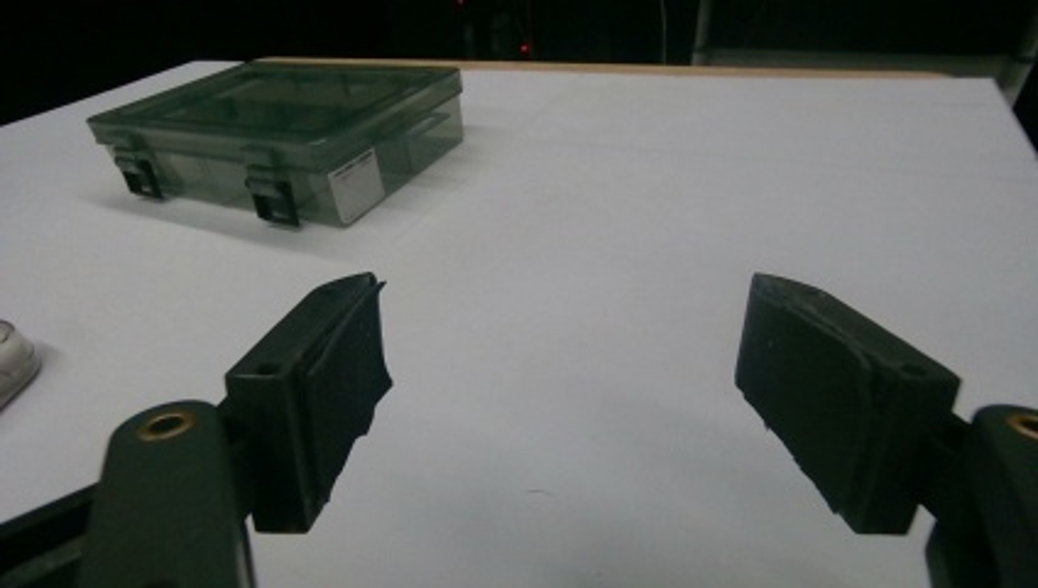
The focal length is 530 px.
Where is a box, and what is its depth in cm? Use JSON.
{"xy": [290, 140], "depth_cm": 25.2}
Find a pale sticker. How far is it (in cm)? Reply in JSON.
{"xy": [358, 189], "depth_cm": 27.7}
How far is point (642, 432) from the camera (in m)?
0.161
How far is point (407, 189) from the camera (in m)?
0.306
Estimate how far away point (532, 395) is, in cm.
17.6
